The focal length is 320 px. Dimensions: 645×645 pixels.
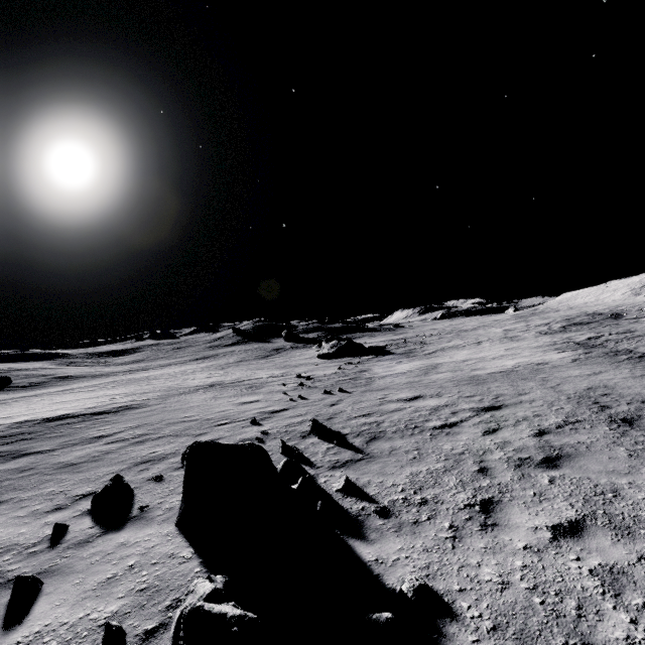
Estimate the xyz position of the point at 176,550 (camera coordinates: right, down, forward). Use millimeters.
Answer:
(-2203, 3453, 4879)

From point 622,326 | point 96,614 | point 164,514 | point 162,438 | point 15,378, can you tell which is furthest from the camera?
point 15,378

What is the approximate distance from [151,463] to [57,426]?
9.83 meters

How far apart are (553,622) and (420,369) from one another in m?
17.6

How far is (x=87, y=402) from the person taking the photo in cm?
2158

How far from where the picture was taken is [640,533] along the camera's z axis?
13.7ft

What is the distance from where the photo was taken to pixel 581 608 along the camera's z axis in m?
3.24

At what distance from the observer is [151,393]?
22750mm

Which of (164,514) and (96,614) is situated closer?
(96,614)

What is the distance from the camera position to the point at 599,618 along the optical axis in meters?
3.11

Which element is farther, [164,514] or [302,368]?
[302,368]

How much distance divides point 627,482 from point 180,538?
7.45 meters

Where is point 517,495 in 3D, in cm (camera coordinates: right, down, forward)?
(326, 289, 539)

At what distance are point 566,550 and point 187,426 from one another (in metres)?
11.9

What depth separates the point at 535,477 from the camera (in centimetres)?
593

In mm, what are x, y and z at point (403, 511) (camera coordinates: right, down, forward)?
(1332, 3101, 5293)

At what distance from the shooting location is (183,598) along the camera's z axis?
140 inches

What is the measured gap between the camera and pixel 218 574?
14.0 feet

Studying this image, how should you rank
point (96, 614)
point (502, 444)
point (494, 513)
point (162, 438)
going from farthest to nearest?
point (162, 438) > point (502, 444) > point (494, 513) > point (96, 614)

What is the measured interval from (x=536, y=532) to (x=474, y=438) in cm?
377

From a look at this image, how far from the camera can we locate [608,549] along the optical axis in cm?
397

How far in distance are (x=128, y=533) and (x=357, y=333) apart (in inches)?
2892

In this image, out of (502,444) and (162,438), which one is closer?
(502,444)
